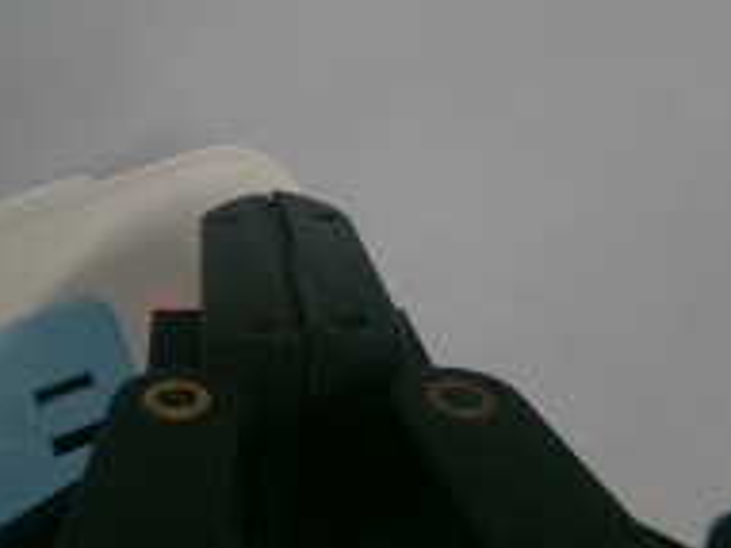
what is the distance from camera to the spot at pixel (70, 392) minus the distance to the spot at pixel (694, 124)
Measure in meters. -0.074 meters.
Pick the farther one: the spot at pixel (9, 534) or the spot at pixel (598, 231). The spot at pixel (598, 231).
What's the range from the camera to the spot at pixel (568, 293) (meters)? 0.161 meters.
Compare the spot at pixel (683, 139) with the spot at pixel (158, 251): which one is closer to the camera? The spot at pixel (158, 251).
